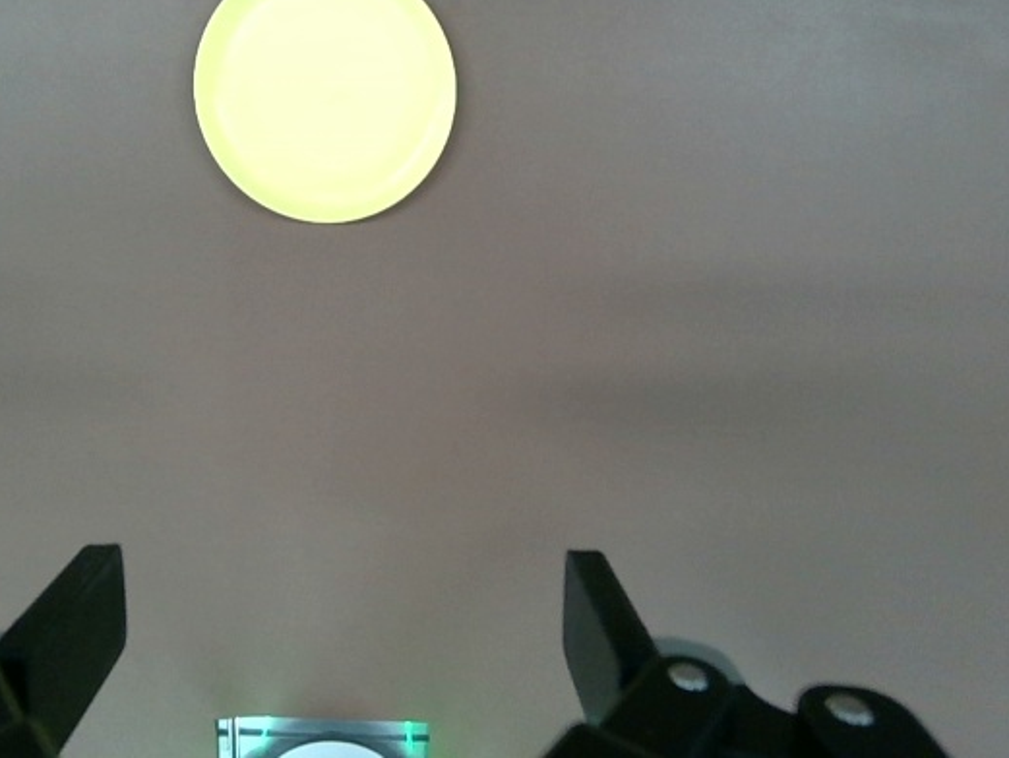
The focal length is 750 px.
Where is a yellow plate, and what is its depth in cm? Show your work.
Location: (326, 84)
Edge pixels: (194, 88), (454, 88)
Span in pixels = 454 − 194 = 260 px
Real span ≈ 18.6 cm
Depth = focal length × real span / span in pixels = 750 × 18.6 / 260 = 53.7 cm
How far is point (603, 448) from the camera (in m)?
0.61
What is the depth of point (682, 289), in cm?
58.1
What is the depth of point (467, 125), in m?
0.55
